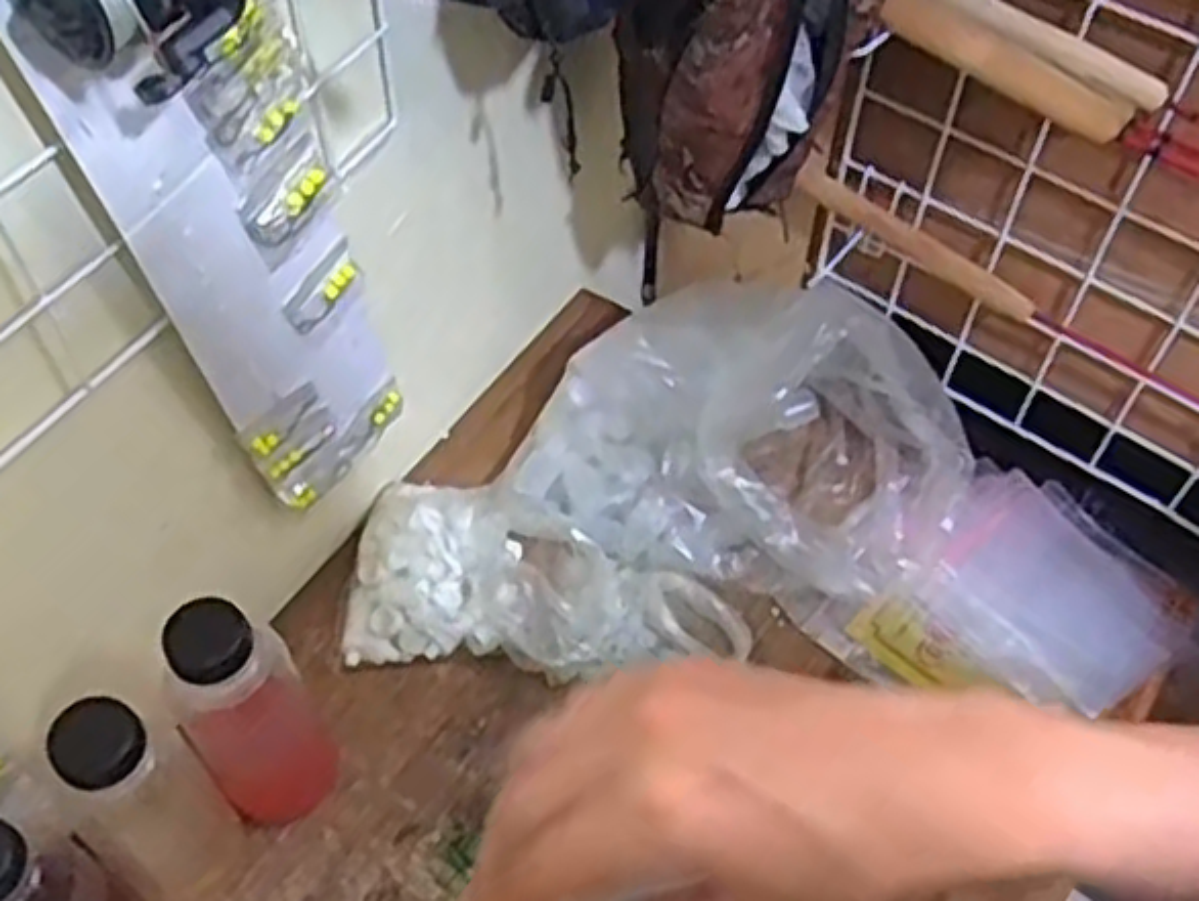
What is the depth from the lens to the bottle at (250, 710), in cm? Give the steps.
Edge pixels: (189, 600), (298, 818)
Physical span across the line of sight ≈ 13.1 cm
Apparent span = sqrt((298 - 189)^2 + (818 - 600)^2) = 244 px
Focal length ≈ 1220 px
Depth = focal length * physical span / apparent span = 1220 * 13.1 / 244 = 65.5 cm
